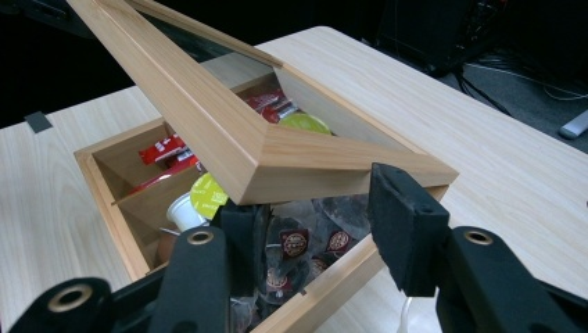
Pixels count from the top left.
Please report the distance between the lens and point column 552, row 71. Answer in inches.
59.0
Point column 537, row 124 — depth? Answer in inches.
56.9
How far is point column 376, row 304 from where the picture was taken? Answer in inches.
9.9
